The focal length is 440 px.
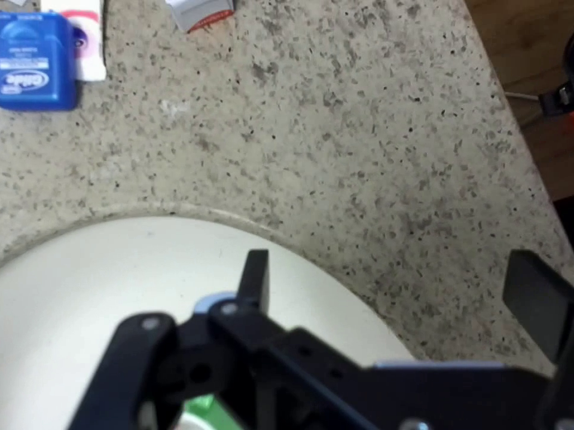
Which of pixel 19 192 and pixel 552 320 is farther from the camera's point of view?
pixel 19 192

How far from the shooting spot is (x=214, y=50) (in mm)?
260

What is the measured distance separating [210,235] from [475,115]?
6.66 inches

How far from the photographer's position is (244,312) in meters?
0.114

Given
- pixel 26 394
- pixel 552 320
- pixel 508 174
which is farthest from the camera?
pixel 508 174

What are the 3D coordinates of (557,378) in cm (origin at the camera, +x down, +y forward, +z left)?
(3.0, 7.9, -5.0)

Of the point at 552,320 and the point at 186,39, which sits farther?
the point at 186,39

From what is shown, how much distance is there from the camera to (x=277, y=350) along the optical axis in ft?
0.297

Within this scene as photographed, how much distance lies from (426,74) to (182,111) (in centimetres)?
14.5

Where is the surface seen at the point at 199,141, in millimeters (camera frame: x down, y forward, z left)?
(-42, 252, 50)

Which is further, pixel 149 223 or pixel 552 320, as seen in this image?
pixel 149 223

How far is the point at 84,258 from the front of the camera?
0.241 metres

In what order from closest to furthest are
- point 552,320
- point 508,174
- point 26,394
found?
point 552,320 → point 26,394 → point 508,174

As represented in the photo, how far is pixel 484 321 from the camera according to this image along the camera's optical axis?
239 mm

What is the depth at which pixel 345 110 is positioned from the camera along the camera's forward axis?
0.255 m

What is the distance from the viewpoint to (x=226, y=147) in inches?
9.91

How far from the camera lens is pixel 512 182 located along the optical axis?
250 millimetres

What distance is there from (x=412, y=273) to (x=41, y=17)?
244 mm

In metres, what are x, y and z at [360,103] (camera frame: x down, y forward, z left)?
(-0.065, 0.256, -0.043)

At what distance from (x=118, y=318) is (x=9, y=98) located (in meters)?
0.131

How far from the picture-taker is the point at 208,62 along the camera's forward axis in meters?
0.259

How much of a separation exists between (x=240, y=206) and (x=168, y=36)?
0.110 metres

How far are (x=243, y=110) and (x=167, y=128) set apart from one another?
0.044 m
